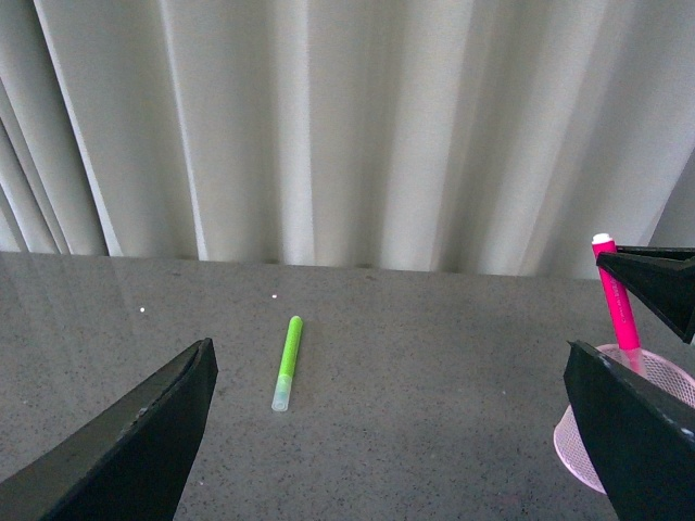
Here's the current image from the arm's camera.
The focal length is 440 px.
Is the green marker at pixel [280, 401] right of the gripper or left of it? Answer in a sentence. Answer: The side of the gripper that the green marker is on is the left.
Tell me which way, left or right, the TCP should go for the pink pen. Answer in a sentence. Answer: Relative to the gripper, the pink pen is on the right.
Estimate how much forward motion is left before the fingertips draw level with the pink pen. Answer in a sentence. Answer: Measured along the approach axis, the fingertips are short of the pink pen by 0.175 metres.
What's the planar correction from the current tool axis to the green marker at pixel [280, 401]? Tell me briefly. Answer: Move 0.075 metres to the left and 0.263 metres down.
